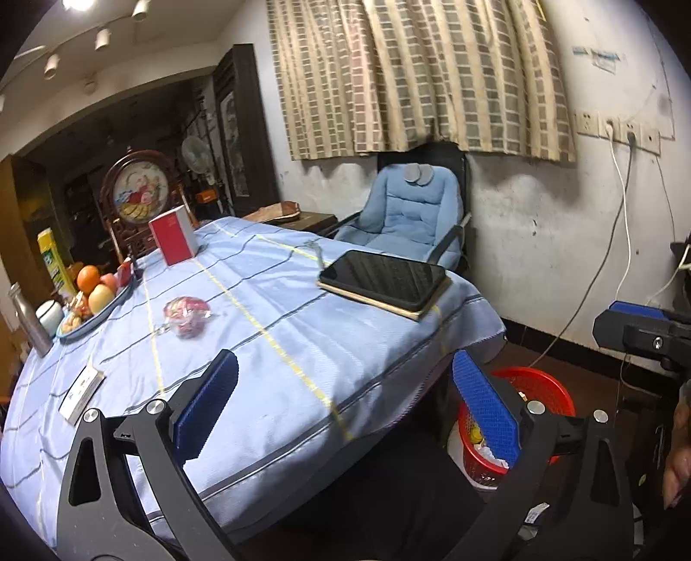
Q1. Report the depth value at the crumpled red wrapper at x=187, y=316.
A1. Approx. 12.4 in

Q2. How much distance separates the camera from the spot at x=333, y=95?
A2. Approx. 40.4 in

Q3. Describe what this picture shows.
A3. A black gripper with blue pads is in front of a cloth-covered table holding fruit, a red and white box and a dark flat device, with a padded chair, a curtained window and a red basket beyond.

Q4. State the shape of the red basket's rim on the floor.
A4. The rim of the basket is round.

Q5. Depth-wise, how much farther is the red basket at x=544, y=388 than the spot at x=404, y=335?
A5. Approx. 3.6 in

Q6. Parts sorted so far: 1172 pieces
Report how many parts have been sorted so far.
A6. 1172 pieces

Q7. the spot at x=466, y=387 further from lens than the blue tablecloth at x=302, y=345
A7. No

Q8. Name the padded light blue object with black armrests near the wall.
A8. A chair

